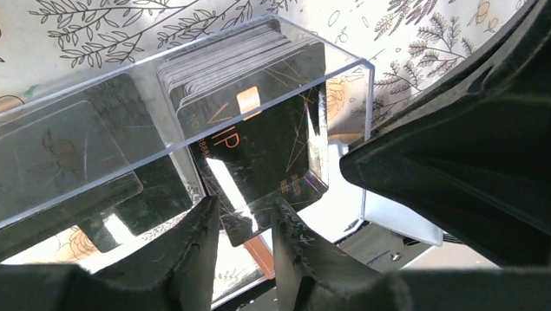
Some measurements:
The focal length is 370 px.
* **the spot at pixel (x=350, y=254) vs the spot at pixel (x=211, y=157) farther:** The spot at pixel (x=350, y=254).
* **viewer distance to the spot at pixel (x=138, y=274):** 7.0 cm.
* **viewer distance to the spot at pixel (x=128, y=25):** 13.9 cm.
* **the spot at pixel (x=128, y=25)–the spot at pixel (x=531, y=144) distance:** 13.7 cm.
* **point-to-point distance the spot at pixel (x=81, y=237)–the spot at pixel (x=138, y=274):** 13.6 cm.
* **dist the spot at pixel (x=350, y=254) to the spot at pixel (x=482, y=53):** 25.5 cm.
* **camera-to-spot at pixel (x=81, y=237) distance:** 18.3 cm.
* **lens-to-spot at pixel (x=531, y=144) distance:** 10.0 cm.
